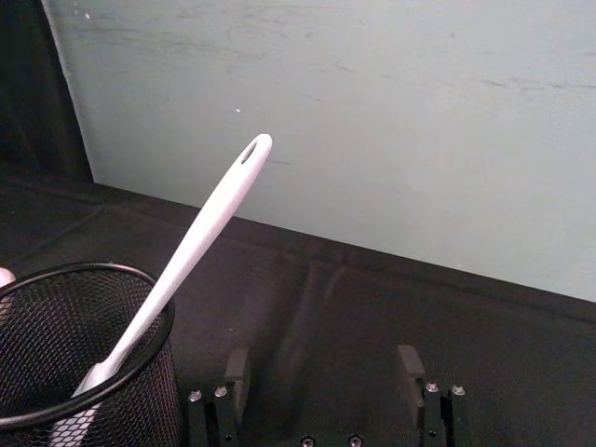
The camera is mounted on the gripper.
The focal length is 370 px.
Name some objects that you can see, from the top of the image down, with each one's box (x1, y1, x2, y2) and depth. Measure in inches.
1. white spatula: [51, 134, 272, 447], 6.2 in
2. black mesh basket: [0, 264, 182, 447], 7.4 in

